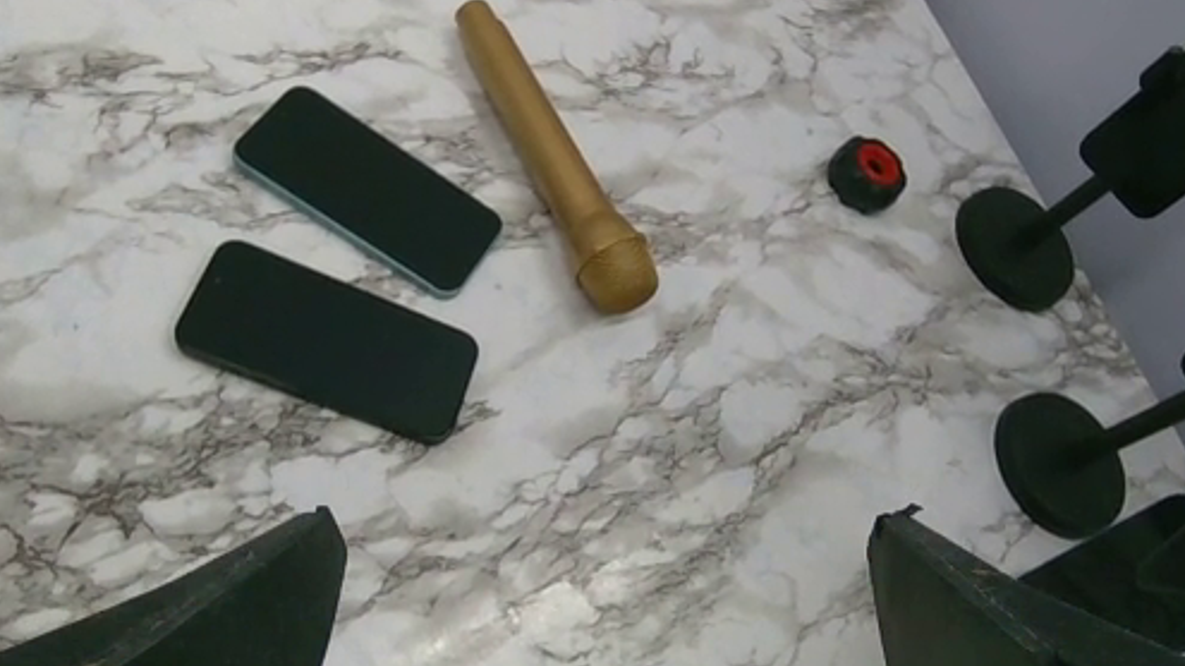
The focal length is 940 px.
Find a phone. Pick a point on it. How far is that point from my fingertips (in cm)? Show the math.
Where the fingertips would meet: at (603, 539), depth ≈ 14.9 cm
Phone: at (310, 152), depth ≈ 53.4 cm
Forward = object depth - fingertip depth = 53.4 - 14.9 = 38.5 cm
Right of the fingertips ≈ -18.4 cm
Down from the fingertips ≈ -17.2 cm
Straight-line distance = sqrt(forward^2 + right^2 + down^2) = sqrt(38.5^2 + (-18.4)^2 + (-17.2)^2) = 46.0 cm
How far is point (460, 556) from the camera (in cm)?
48.8
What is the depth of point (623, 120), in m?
0.656
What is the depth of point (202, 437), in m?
0.459
